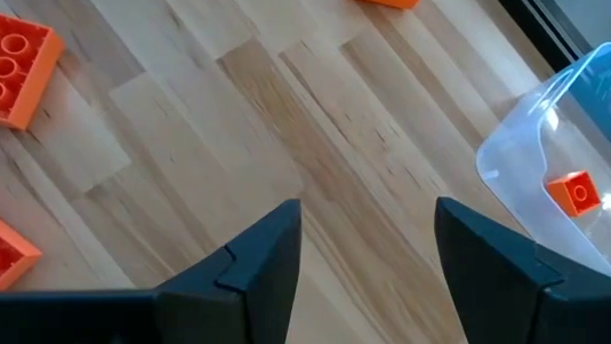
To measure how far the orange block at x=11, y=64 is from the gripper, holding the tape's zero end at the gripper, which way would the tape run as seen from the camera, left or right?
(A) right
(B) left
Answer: B
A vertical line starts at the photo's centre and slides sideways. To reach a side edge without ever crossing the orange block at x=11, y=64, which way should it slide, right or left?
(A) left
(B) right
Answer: B
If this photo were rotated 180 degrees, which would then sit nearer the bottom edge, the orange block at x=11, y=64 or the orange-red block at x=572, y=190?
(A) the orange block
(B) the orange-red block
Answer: A
